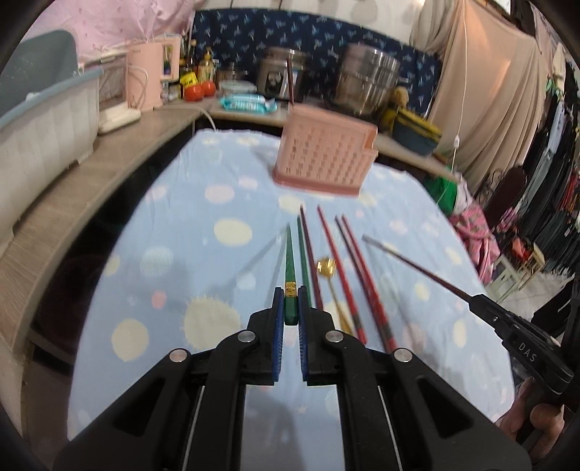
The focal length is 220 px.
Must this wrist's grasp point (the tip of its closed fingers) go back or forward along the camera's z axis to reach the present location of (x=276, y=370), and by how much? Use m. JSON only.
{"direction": "back", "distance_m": 0.068}

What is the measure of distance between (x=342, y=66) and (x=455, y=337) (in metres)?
1.003

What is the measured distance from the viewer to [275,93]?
2.719 feet

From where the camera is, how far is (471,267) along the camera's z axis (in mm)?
385

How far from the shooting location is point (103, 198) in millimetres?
241

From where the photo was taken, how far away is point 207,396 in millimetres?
44

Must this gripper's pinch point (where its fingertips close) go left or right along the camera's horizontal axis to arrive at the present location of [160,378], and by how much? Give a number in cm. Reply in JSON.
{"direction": "left", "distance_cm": 3.8}

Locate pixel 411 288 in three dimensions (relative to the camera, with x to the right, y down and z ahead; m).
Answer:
(0.186, 0.083, 0.302)

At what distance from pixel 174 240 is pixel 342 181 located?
320 millimetres

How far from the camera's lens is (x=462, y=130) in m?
0.950

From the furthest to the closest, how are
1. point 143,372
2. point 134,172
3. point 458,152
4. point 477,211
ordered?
point 458,152 → point 477,211 → point 134,172 → point 143,372

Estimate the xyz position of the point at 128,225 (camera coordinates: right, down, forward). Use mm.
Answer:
(-239, -15, 265)

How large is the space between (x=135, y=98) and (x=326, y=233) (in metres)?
0.672

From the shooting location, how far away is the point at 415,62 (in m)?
0.821

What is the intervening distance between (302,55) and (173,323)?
41.15 inches

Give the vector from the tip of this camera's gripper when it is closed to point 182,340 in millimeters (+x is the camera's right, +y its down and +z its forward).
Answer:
(-107, 70, 56)

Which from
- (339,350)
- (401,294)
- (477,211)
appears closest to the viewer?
(339,350)

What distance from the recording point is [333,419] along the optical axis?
160 mm

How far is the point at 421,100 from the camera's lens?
3.037 ft

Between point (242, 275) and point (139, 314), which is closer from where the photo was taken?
point (139, 314)

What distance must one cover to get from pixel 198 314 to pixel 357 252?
0.239 meters

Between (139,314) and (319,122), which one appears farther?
(319,122)

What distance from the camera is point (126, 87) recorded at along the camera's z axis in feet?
1.363

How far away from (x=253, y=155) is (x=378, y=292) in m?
0.372

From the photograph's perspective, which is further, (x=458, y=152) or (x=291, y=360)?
(x=458, y=152)

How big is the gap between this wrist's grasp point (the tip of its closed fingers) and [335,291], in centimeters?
15.8

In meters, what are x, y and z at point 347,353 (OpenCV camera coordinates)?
(0.018, 0.038, 0.063)
